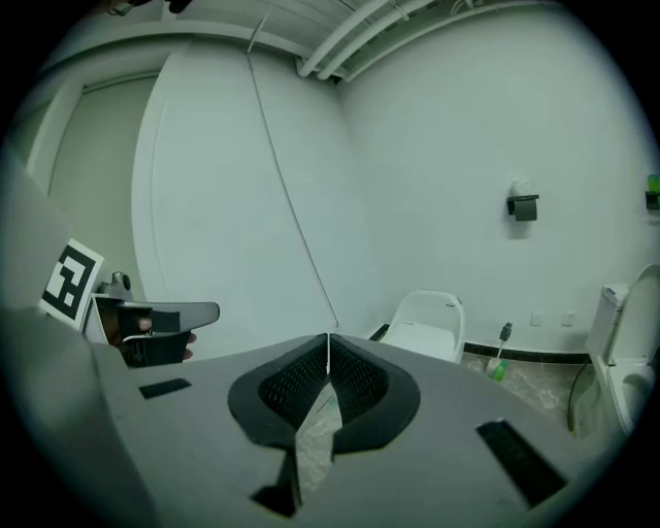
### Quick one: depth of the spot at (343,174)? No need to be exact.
112 cm

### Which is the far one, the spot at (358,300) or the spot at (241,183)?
the spot at (358,300)

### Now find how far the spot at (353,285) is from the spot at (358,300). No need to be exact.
14 cm

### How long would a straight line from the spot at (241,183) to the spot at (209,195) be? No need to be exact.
17 cm

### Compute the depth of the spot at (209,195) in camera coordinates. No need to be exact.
57 cm

